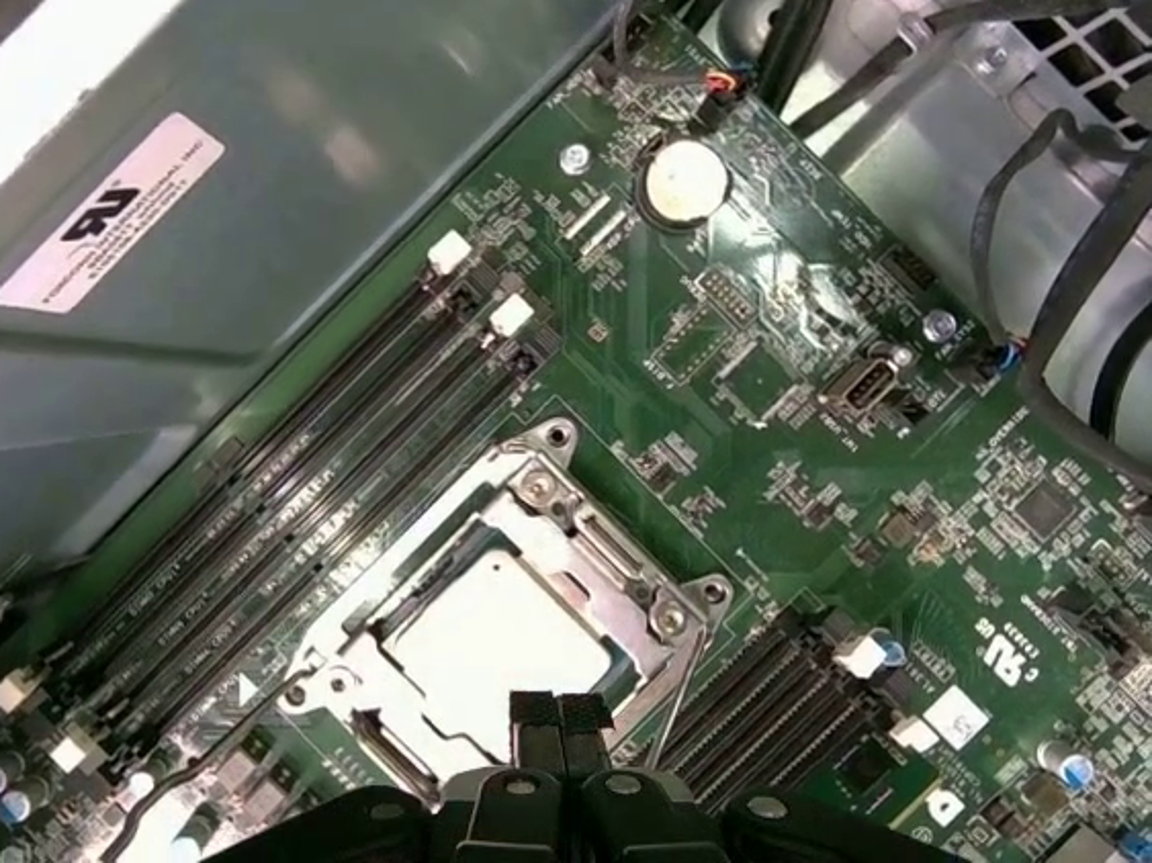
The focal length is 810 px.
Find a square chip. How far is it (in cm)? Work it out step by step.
Position in the image: (1044, 510)
Endpoints: (1028, 527), (1064, 490)
Size in pixels = sqrt((1064 - 1028)^2 + (527 - 490)^2) = 52 px
Real size: about 1.3 cm
Distance from the camera = focal length * real size / size in pixels = 810 * 1.3 / 52 = 20.2 cm
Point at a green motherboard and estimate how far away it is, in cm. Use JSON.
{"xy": [799, 424], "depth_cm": 20.4}
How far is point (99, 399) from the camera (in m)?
0.139
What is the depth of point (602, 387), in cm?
20.5
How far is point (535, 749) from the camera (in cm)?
12.6
